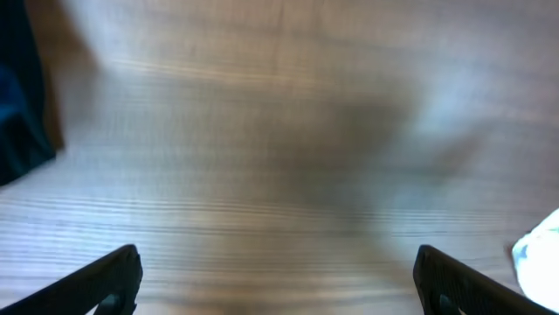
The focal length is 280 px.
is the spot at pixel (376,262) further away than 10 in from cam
yes

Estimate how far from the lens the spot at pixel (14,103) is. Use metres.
Somewhere near 0.180 m.

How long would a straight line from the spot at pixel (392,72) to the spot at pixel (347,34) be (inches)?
It comes to 2.5 in.

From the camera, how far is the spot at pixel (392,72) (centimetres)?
I'd say 29.8 cm.

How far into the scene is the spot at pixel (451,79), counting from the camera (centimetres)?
That's 31.5 cm.

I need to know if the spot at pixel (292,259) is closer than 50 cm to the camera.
yes

